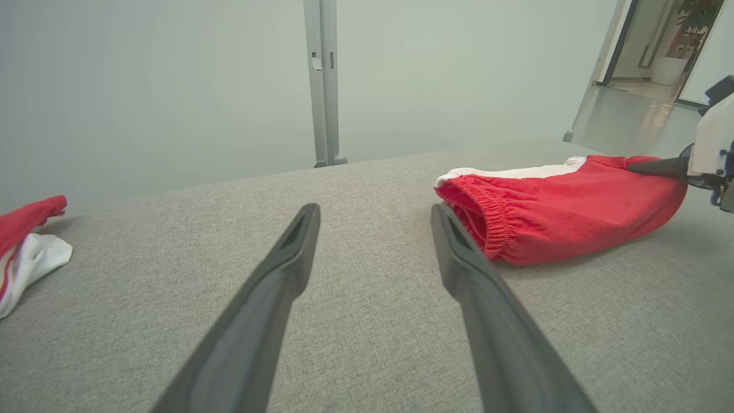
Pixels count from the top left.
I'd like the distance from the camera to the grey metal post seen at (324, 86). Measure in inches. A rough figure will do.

27 inches

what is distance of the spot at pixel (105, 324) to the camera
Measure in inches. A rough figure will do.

8 inches

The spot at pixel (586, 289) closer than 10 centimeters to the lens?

no

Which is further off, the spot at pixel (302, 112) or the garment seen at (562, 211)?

the spot at pixel (302, 112)

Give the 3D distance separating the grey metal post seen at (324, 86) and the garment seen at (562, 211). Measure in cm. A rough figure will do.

59 centimeters

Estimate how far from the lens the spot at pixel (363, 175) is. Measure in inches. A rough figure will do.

16 inches

